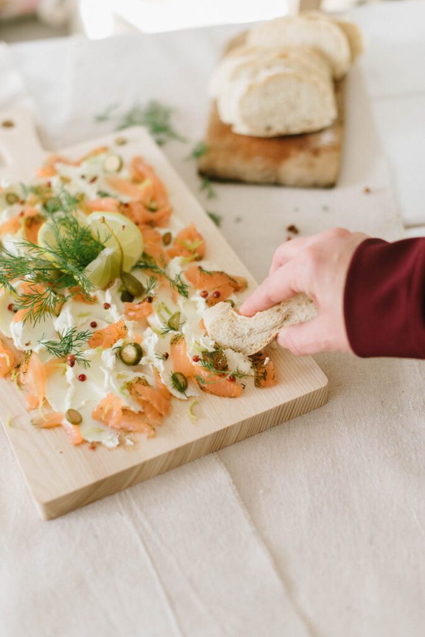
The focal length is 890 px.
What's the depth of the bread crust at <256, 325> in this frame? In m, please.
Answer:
approximately 0.637 metres
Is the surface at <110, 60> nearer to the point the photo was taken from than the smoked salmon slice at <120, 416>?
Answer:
no
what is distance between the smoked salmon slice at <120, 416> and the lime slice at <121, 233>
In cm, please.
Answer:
approximately 15.2 centimetres
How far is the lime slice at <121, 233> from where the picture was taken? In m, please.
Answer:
approximately 0.689 metres
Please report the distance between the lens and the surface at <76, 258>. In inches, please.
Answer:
approximately 26.8 inches
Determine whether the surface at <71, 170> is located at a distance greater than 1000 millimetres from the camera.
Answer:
no
